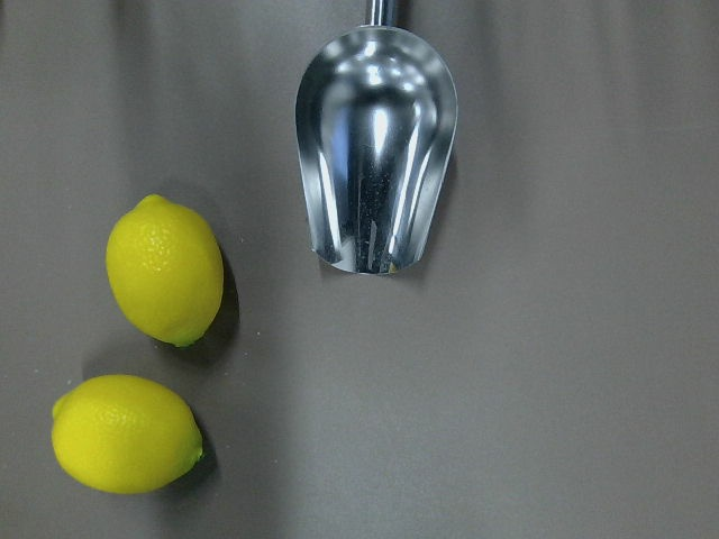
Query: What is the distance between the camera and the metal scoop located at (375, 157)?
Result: 32.2 cm
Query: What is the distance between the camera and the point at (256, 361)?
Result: 35.7 cm
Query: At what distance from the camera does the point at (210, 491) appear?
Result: 35.9 cm
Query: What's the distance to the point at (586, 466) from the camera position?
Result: 35.3 cm
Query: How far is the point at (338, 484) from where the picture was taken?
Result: 35.7 cm
